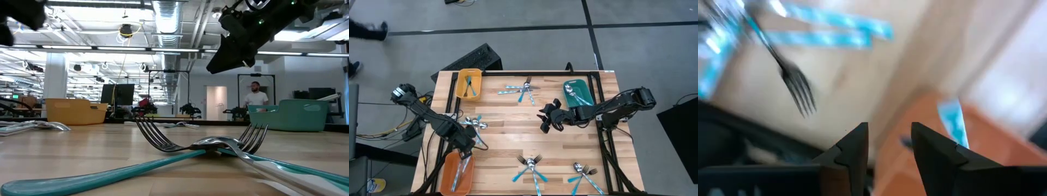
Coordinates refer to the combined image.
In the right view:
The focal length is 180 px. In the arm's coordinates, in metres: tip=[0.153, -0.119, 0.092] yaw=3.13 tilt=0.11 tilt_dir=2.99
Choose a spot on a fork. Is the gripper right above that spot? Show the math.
Fork: at (796, 81)
Spot straight below the gripper: (873, 86)
Error right in the picture ≈ -0.082 m
Error up in the picture ≈ 0.009 m
Picture right, in the arm's axes = (cos(yaw), sin(yaw)) = (cos(3.13), sin(3.13)) = (-1.000, 0.012)
Picture up, in the arm's axes = (-sin(yaw), cos(yaw)) = (-0.012, -1.000)
Move = error right × picture right + error up × picture up = -0.082 × (-1.000, 0.012) + 0.009 × (-0.012, -1.000) = (0.082, -0.010) m
Goal = tip + move = (0.153, -0.119) + (0.082, -0.010) = (0.235, -0.129) m
Length of the move = √(0.082² + (-0.010)²) = 0.083 m
Lined up (within 0.02 m)? 0.083 ≥ 0.02, so no
